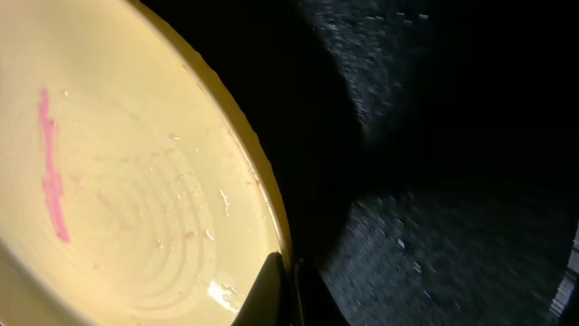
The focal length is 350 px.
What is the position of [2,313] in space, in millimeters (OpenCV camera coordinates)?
(-147, 77, 175)

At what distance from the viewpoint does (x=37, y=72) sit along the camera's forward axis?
117 millimetres

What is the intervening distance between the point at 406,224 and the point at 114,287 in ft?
0.410

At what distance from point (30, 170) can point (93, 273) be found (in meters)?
0.051

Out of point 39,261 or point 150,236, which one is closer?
point 150,236

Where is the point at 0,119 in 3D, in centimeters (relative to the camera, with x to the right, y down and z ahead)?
(-11.4, -1.7, 13.2)

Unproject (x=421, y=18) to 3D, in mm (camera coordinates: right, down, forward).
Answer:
(31, -34, 82)

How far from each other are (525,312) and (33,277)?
207 millimetres

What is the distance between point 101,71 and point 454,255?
121 millimetres

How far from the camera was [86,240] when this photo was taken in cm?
14.4

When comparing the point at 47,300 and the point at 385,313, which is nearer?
the point at 385,313

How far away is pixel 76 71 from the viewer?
0.110 meters

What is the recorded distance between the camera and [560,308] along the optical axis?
99 mm

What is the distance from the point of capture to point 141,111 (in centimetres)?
10.7

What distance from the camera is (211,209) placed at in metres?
0.112

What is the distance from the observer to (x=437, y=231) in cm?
10.3

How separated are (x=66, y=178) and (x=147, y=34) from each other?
7.4 cm

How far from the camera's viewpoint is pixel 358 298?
0.121 meters

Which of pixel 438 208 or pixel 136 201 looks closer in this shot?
pixel 438 208

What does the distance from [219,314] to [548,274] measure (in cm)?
10.6

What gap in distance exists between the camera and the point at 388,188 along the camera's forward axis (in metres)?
0.102

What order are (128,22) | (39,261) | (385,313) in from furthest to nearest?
(39,261), (385,313), (128,22)

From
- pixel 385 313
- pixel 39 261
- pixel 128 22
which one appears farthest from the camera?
pixel 39 261
